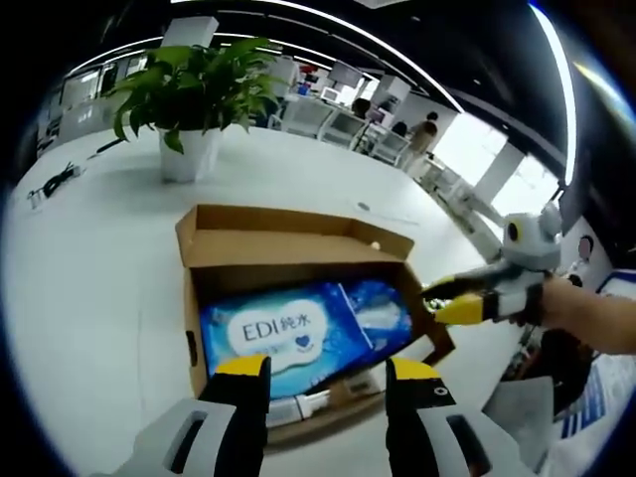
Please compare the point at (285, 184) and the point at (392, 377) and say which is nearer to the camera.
The point at (392, 377).

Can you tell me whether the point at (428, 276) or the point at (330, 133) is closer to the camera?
The point at (428, 276).

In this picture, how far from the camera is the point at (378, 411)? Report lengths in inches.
8.6in.

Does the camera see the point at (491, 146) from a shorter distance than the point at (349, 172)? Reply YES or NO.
NO.

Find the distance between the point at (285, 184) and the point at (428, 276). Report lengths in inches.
16.7in.

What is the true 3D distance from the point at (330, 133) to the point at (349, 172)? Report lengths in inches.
73.0in.

